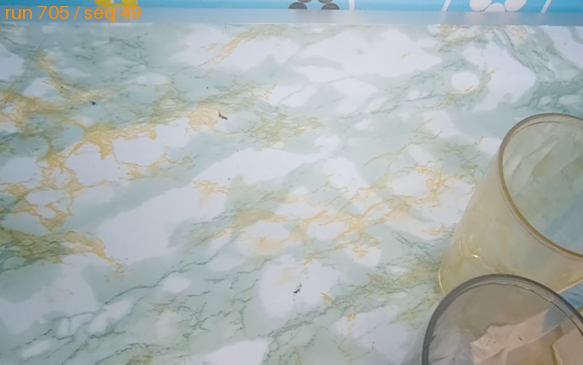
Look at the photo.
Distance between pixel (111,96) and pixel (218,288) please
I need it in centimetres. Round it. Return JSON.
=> {"estimate_cm": 18}
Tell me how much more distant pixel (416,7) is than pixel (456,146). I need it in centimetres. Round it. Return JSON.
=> {"estimate_cm": 11}
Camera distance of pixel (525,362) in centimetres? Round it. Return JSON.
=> {"estimate_cm": 24}
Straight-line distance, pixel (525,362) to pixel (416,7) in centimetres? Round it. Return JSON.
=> {"estimate_cm": 39}
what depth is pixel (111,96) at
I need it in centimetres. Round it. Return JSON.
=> {"estimate_cm": 43}
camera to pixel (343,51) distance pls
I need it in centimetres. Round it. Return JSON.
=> {"estimate_cm": 47}
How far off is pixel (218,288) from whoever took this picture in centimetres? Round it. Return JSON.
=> {"estimate_cm": 35}
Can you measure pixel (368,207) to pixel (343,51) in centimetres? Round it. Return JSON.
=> {"estimate_cm": 16}
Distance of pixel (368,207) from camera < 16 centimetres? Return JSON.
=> {"estimate": false}
